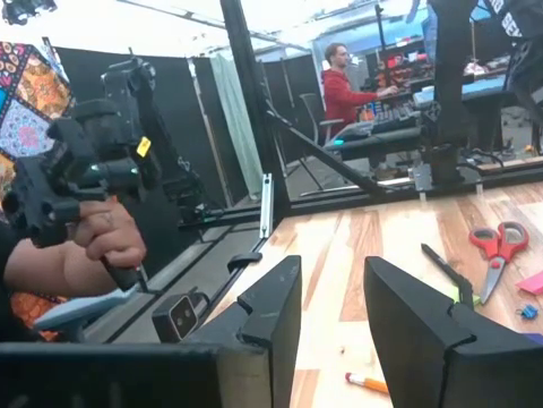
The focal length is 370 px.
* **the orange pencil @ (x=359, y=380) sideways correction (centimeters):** 4 right
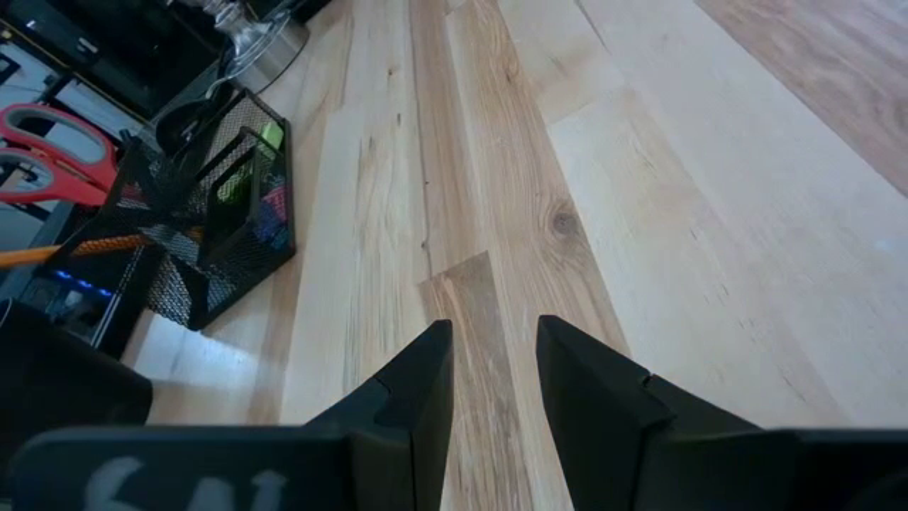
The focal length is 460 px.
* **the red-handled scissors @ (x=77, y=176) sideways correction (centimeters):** 27 left
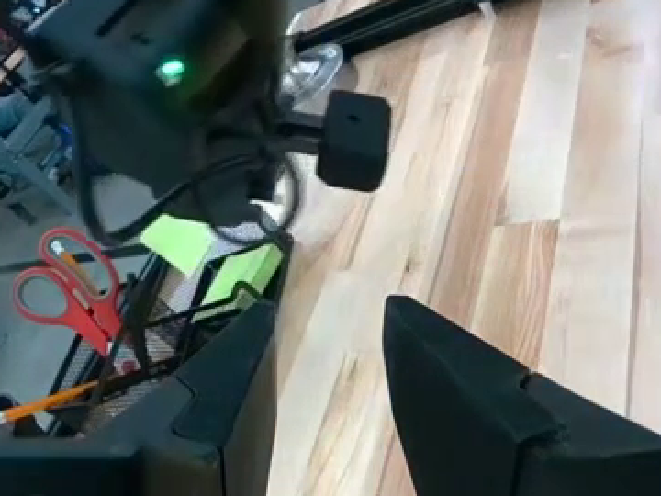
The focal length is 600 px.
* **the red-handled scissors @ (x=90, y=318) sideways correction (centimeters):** 15 left
